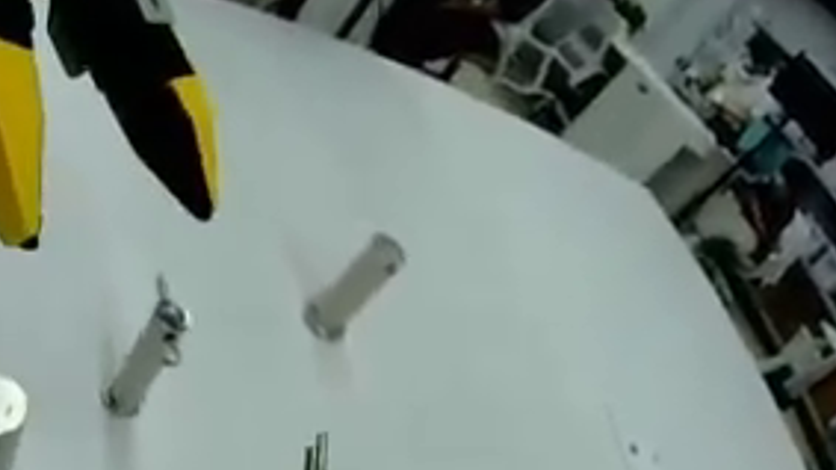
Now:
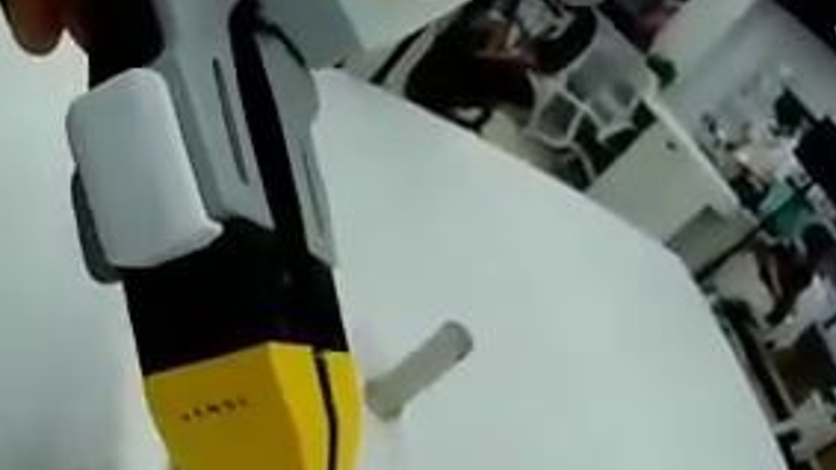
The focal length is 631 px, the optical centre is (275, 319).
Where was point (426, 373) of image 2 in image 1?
[363, 289]
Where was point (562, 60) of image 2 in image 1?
[526, 7]
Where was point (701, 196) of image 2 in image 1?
[678, 137]
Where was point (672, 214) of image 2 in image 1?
[648, 156]
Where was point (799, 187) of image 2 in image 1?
[775, 124]
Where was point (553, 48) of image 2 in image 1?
out of view
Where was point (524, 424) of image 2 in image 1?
[478, 348]
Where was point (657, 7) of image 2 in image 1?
out of view
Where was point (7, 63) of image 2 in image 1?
out of view
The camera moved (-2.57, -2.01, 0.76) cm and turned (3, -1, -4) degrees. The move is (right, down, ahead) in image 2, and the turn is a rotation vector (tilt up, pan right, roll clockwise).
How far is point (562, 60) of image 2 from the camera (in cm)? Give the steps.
Same point in image 1: (526, 7)
Lens distortion: too large to triangulate
Depth by eye ≈ 211.2 cm
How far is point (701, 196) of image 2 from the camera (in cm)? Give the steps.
Same point in image 1: (678, 137)
Lens distortion: too large to triangulate
Depth by eye ≈ 291.3 cm
